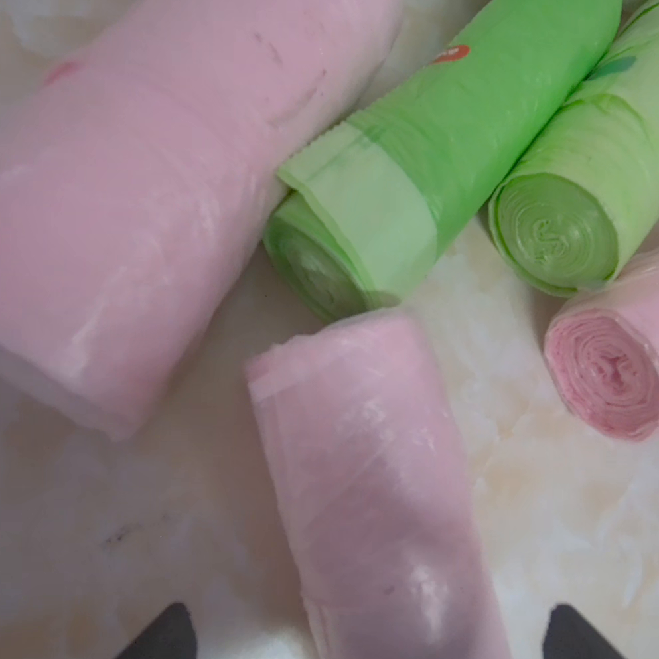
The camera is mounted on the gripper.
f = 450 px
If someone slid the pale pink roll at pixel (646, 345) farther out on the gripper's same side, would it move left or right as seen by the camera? right
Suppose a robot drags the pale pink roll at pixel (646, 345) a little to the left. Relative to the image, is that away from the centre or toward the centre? toward the centre
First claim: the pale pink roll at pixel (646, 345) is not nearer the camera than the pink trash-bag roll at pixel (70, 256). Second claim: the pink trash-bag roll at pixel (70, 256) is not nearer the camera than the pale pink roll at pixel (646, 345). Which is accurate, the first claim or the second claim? the first claim
